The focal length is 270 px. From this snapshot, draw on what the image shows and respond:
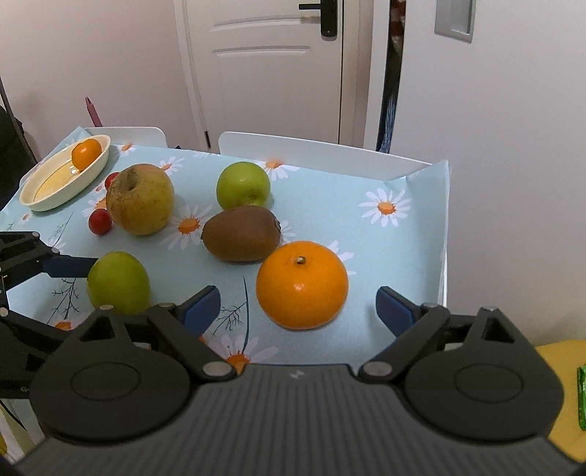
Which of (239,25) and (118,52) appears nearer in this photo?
(118,52)

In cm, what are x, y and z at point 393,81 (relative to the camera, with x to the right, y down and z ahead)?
(12.2, -17.8, 28.9)

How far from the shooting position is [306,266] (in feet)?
0.550

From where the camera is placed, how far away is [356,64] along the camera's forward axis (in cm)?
95.6

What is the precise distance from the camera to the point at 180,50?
1.122m

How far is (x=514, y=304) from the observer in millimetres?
458

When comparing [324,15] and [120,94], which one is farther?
[120,94]

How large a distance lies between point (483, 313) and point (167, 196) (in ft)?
0.850

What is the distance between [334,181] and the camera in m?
0.304

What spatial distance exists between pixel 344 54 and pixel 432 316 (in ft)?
3.721

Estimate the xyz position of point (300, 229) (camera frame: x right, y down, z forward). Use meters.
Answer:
(0.004, 0.004, 0.258)

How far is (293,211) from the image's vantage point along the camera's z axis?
27.5 centimetres

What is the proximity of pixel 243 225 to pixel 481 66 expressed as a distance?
320mm

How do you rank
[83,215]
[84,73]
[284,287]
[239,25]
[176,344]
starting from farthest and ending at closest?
[239,25] → [84,73] → [83,215] → [284,287] → [176,344]

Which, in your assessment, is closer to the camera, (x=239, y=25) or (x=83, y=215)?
(x=83, y=215)

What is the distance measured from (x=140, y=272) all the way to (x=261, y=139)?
8.45 inches

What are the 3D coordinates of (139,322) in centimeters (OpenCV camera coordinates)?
(-5.2, 3.2, 7.6)

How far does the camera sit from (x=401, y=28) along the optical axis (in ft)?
0.788

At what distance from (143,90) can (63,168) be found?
857mm

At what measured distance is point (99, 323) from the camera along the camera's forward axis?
0.069 meters

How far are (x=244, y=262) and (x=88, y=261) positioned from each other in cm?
13.9

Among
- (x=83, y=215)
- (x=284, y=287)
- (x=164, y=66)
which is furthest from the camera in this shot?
(x=164, y=66)

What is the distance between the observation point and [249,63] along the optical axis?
3.624 ft
